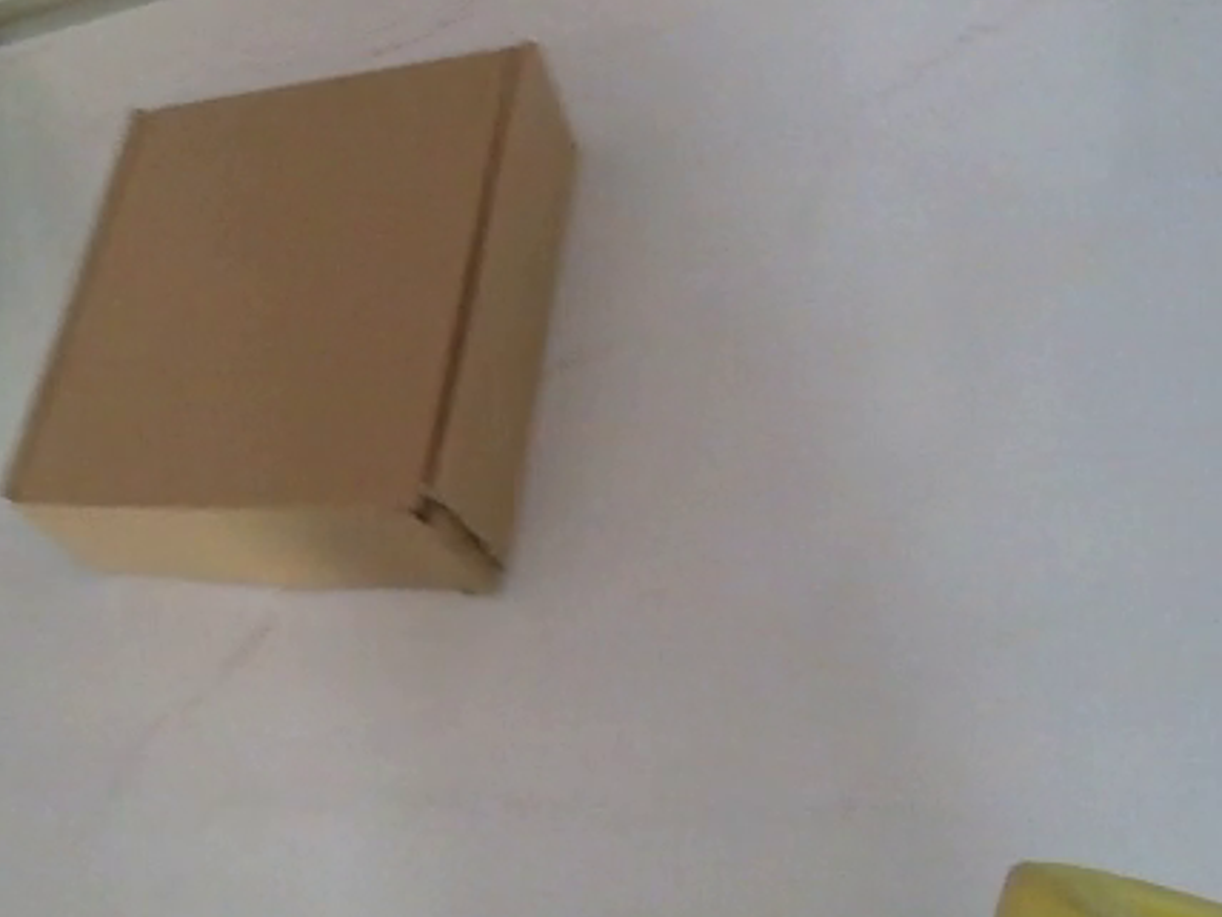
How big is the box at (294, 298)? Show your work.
True span ≈ 16.4 cm
Edge pixels: (247, 581), (331, 80)
Span in pixels = √((331 − 247)² + (581 − 80)²) = 508 px
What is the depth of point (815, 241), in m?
0.329
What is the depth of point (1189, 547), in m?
0.259
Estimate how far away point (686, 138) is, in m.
0.363
